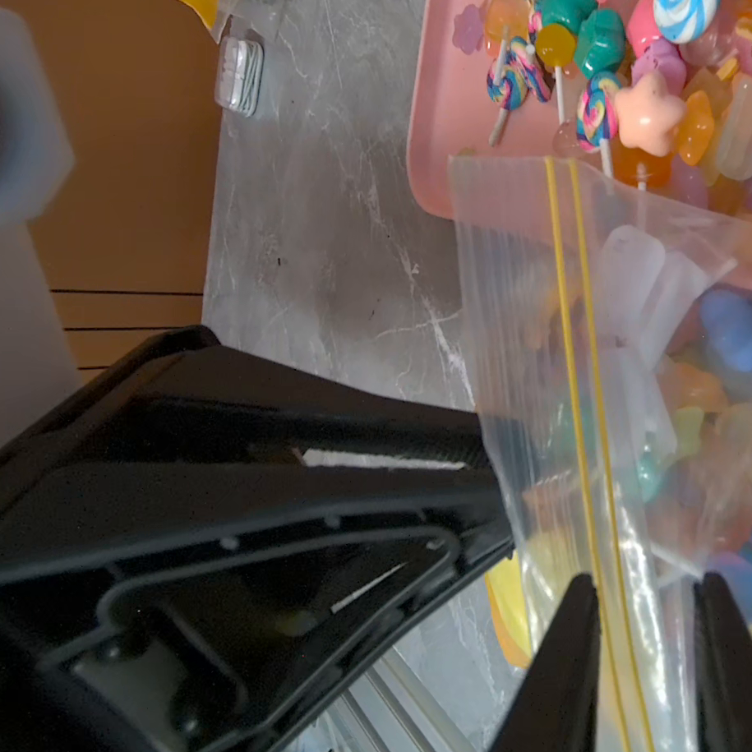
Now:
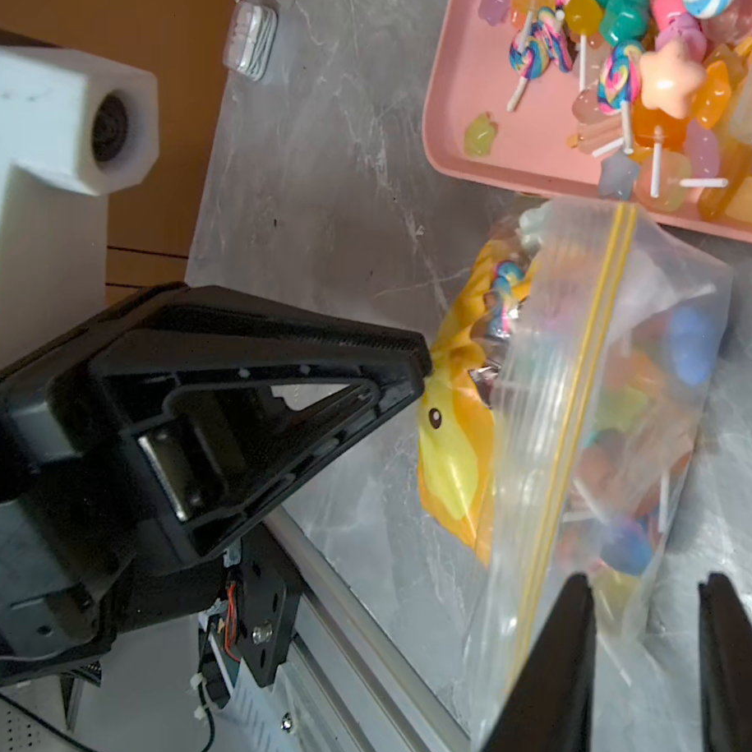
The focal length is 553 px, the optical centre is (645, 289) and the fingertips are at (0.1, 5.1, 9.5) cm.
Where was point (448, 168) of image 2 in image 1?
[434, 206]
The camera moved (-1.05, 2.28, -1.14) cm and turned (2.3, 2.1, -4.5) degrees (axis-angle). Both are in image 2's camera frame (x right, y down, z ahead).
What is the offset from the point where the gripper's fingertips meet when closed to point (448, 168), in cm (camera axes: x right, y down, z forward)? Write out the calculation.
Same point in image 1: (434, 206)
Lens distortion: small
Without the rotation = (434, 206) rotated by (-2.3, -2.1, 4.5) degrees = (418, 210)
Parallax in y = 210 − 168 = 42 px
Pixels from centre = 210 − 289 = -79 px
Depth = (focal length × move down − pixels from centre × move ahead) / parallax = (553 × 2.28 − (-79) × (-1.14)) / 42 = (1260.84 − 90.06) / 42 = 1170.78 / 42 = 27.9 cm
Right of the camera ≈ -9.9 cm
Down from the camera ≈ -5.6 cm
Offset = (right, down, depth) − fingertips = (-9.9, -5.6, 27.9) − (0.1, 5.1, 9.5) = (-10.0, -10.7, 18.4) cm
Would the fingertips close on that exact spot? no
